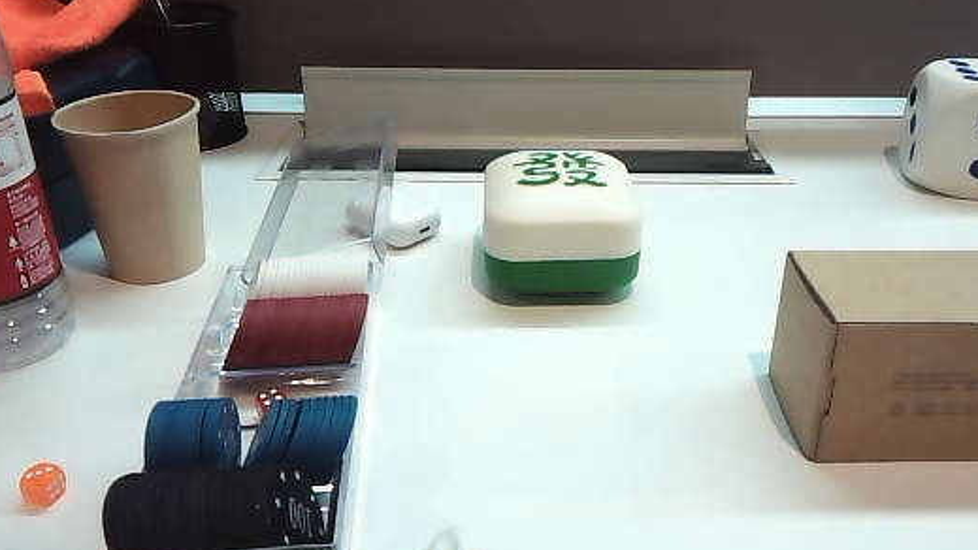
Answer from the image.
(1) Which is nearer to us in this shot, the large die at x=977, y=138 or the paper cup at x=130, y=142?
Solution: the paper cup
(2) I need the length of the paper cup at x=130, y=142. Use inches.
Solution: about 4.3 in
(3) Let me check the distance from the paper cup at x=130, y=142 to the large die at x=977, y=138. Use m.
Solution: about 0.530 m
